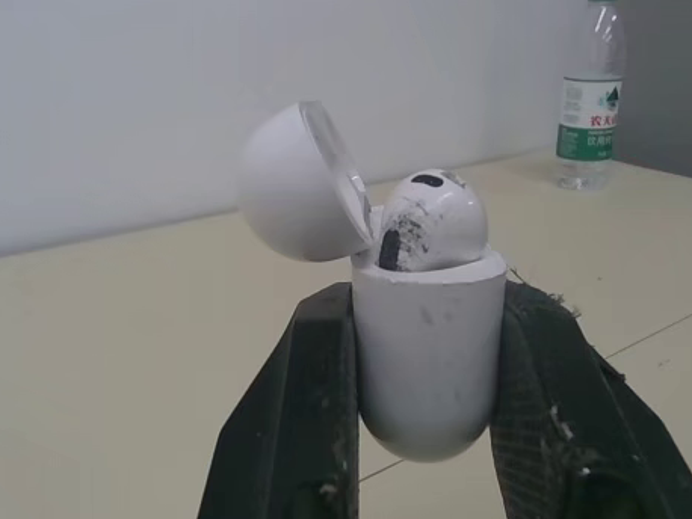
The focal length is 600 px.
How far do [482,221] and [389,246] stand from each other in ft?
0.043

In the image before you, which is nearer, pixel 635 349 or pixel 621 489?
pixel 621 489

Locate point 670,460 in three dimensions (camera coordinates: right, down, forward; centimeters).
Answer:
(3.4, 2.1, 6.1)

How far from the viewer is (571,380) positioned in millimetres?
66

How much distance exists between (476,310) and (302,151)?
1.14 inches

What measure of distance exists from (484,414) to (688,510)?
0.028 metres

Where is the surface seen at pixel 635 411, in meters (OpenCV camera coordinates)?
(0.032, 0.017, 0.065)

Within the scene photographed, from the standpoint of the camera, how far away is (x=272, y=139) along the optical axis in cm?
7.2

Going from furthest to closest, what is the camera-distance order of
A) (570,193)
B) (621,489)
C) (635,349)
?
(570,193), (635,349), (621,489)

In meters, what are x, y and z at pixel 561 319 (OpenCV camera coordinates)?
(0.028, 0.008, 0.076)

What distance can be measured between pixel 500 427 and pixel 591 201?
2.099ft

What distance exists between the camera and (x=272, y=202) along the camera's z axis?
0.072m

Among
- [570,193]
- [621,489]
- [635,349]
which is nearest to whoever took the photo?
[621,489]

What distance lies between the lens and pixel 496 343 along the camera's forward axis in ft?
0.259

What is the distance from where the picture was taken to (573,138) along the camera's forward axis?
691 mm

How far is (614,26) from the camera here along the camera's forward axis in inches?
25.53

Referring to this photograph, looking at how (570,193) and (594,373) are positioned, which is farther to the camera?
(570,193)

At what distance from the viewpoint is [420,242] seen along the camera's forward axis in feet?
0.245

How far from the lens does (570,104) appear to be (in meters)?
0.682

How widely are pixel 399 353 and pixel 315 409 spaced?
0.051ft

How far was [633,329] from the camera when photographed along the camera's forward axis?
399mm
